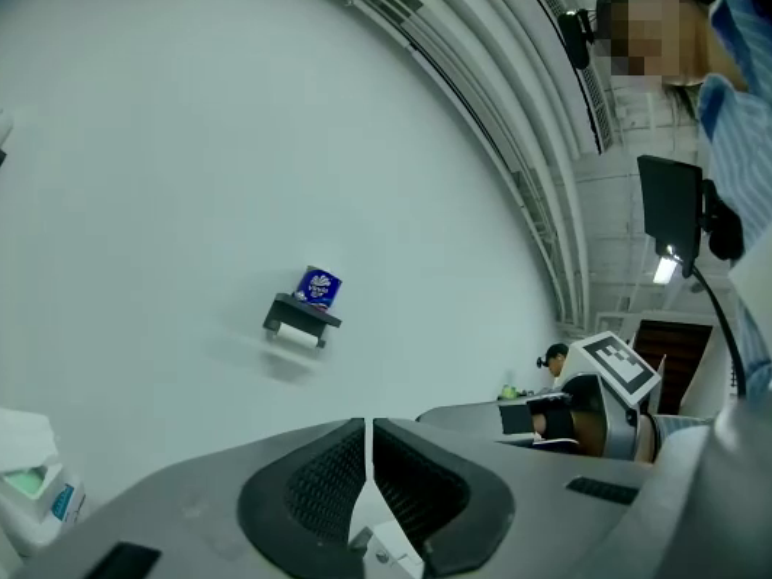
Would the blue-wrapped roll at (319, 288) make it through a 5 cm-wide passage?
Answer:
No
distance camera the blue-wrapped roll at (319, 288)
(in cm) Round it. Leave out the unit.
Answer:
54
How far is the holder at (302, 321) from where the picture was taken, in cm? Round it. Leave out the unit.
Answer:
61
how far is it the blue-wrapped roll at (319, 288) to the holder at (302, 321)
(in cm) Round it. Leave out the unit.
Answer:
13
